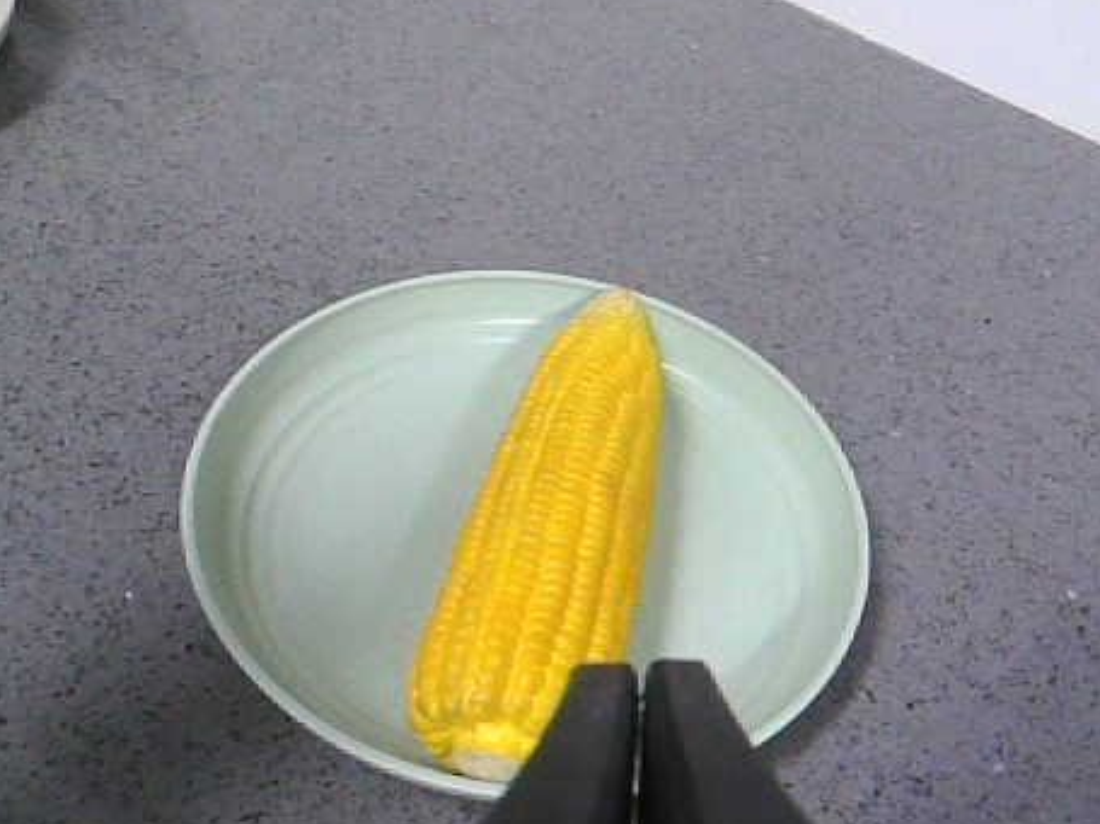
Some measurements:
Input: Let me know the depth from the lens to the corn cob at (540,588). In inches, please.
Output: 11.8 inches
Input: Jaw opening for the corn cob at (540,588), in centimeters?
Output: 4.7 centimeters
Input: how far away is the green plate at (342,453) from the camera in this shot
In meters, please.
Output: 0.372 meters
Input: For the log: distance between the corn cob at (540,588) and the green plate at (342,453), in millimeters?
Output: 104 millimeters
